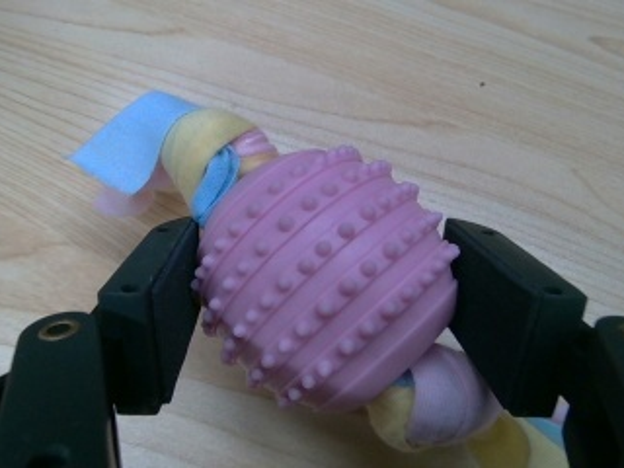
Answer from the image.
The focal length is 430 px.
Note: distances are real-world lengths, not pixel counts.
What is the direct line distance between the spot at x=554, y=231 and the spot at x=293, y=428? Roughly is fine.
11 centimeters
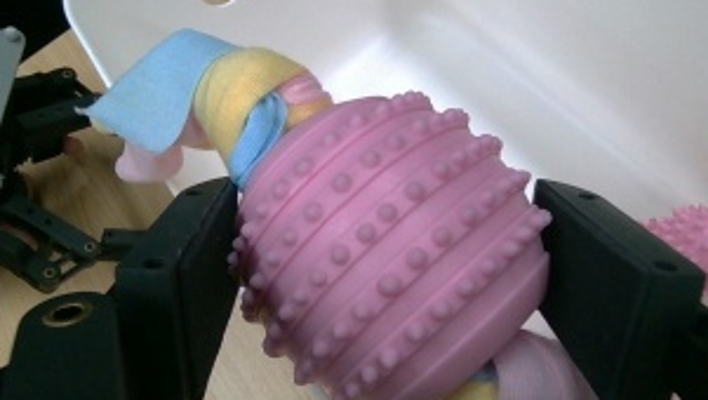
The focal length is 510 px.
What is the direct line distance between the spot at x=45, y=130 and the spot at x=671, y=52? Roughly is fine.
31 centimeters
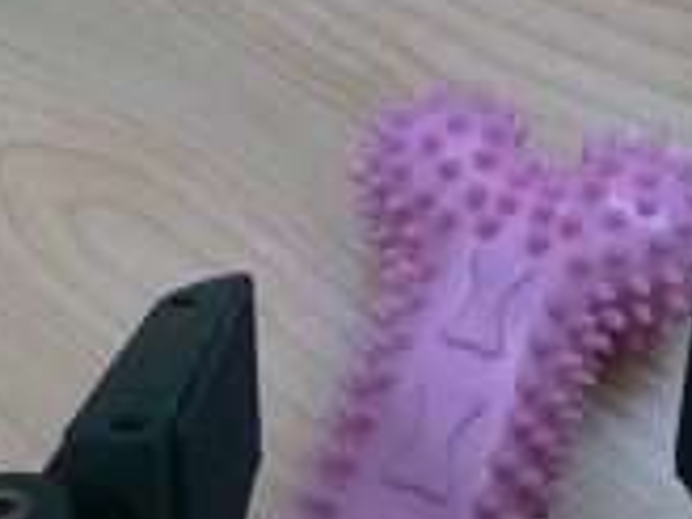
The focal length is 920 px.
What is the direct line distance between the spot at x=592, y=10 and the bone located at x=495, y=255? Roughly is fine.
10 centimeters
